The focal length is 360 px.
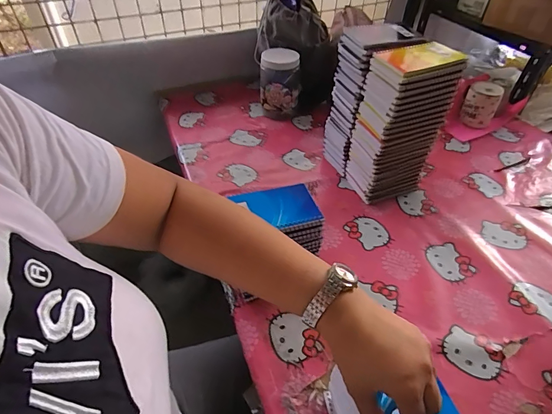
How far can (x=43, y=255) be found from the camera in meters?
0.233

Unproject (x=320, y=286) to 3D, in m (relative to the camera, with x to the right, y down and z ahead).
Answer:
(0.040, 0.072, 0.322)

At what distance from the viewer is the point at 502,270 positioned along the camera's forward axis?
0.629 meters

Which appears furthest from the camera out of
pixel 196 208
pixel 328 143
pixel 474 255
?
pixel 328 143

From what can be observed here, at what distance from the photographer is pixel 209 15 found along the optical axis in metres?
1.009

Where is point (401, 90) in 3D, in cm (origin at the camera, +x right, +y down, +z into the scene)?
(19.7, -18.3, 56.7)

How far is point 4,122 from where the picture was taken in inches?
9.32

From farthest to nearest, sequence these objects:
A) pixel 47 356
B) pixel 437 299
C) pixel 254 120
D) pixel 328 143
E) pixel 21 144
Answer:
pixel 254 120 → pixel 328 143 → pixel 437 299 → pixel 21 144 → pixel 47 356

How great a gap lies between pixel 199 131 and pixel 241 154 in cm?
14.4

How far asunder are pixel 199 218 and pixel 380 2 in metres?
1.209

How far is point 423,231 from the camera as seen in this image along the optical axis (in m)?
0.696

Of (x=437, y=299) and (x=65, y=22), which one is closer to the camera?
(x=437, y=299)

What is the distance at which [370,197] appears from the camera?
2.444 feet

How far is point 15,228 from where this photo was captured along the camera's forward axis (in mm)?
221

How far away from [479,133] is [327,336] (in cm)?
85.8

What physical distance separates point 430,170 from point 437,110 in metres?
0.215

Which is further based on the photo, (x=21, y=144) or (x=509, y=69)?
(x=509, y=69)

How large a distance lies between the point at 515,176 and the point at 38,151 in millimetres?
903

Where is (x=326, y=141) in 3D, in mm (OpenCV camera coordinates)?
(117, -152, 835)

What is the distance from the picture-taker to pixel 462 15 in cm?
110.5

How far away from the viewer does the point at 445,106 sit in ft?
2.066

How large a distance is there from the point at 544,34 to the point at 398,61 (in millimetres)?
650

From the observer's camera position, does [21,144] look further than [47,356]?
Yes
